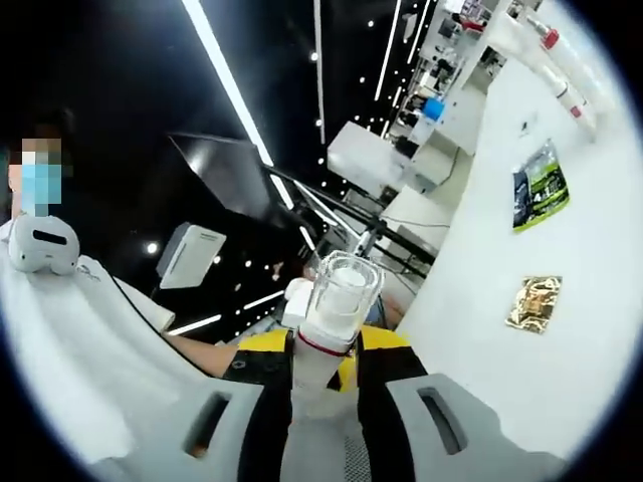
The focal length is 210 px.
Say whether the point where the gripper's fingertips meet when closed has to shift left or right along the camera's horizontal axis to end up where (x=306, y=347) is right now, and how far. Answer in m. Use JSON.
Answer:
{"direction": "left", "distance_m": 0.019}

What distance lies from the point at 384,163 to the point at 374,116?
74.93 inches

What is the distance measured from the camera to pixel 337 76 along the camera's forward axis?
3172 millimetres

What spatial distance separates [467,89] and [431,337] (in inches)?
109.37

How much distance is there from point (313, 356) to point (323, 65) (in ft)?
12.54

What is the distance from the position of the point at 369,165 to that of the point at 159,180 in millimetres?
4119

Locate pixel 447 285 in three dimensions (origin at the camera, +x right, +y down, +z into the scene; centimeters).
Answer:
(24.1, 9.5, 35.4)

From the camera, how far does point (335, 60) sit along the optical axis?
9.060 ft

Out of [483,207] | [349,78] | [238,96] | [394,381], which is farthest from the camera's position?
[349,78]

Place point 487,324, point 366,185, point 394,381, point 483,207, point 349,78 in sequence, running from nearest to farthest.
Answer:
point 394,381 < point 487,324 < point 483,207 < point 349,78 < point 366,185

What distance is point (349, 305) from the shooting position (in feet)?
0.30

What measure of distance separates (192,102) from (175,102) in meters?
0.20

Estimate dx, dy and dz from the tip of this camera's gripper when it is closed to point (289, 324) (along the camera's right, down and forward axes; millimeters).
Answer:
(-51, 50, 109)

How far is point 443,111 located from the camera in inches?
83.68

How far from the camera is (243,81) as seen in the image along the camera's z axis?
1.88 m

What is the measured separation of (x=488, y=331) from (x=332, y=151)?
16.453ft

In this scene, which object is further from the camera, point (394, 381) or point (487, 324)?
point (487, 324)

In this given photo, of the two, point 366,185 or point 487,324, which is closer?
point 487,324

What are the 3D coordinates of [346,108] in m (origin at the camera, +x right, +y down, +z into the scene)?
(0.540, -3.003, 4.326)

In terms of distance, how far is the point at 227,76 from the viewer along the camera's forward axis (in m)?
1.34

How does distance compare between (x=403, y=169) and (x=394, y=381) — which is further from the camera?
(x=403, y=169)

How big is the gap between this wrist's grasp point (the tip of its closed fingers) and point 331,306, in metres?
0.04

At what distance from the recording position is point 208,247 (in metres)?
2.63

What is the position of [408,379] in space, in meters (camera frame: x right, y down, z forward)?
(0.029, 0.049, 0.056)

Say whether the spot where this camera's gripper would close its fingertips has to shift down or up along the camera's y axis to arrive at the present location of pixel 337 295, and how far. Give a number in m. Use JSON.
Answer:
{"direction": "up", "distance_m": 0.030}

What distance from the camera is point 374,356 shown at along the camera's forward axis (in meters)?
0.08

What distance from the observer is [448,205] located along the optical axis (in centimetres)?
256.0
